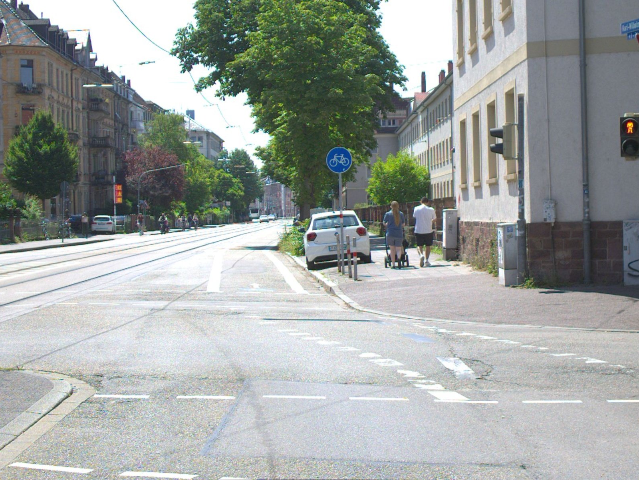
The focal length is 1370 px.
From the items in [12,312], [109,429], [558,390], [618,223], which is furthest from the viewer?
[618,223]

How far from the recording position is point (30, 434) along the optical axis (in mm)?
9262

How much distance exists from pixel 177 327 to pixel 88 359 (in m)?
4.16

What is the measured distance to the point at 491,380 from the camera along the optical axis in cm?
1276

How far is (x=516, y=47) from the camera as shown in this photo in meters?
25.9

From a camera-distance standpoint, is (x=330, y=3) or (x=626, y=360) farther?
(x=330, y=3)

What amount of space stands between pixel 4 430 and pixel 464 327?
1014 cm

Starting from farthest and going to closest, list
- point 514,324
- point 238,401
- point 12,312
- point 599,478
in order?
point 12,312 → point 514,324 → point 238,401 → point 599,478

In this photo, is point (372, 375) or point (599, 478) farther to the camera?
point (372, 375)

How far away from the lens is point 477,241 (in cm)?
3201

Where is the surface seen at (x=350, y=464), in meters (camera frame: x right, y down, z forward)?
(0.19, 1.37, 8.43)

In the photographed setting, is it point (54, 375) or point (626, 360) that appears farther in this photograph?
point (626, 360)

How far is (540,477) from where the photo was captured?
821cm

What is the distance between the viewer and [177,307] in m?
22.1

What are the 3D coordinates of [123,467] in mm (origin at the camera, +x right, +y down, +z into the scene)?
(-1197, 1374, 8348)

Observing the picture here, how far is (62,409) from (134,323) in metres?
8.15

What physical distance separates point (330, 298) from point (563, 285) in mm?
4524

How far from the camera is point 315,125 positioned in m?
52.7

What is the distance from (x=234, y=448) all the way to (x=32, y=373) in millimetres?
4029

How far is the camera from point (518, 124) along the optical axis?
2337 centimetres

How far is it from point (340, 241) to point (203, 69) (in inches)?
1063

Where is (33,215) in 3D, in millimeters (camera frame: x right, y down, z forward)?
(-15825, -1328, 75577)

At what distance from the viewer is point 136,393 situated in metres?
11.4
